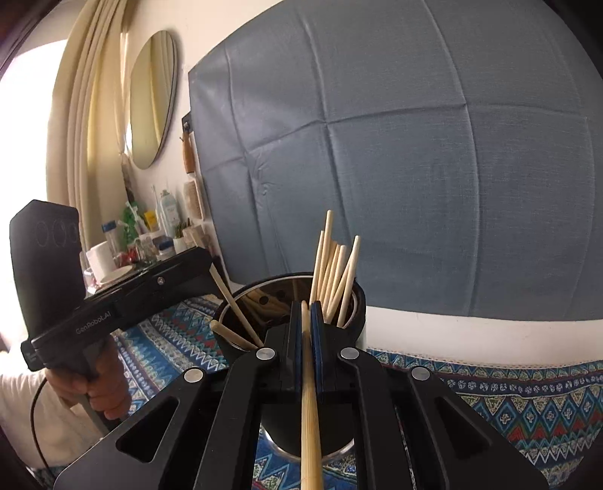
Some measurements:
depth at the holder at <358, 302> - 14.8 centimetres
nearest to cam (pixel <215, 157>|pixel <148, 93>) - Pixel <215, 157>
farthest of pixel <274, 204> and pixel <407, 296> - Pixel <274, 204>
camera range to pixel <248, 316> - 19.0 centimetres
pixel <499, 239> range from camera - 22.5 centimetres
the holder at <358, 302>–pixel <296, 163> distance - 29.3 centimetres
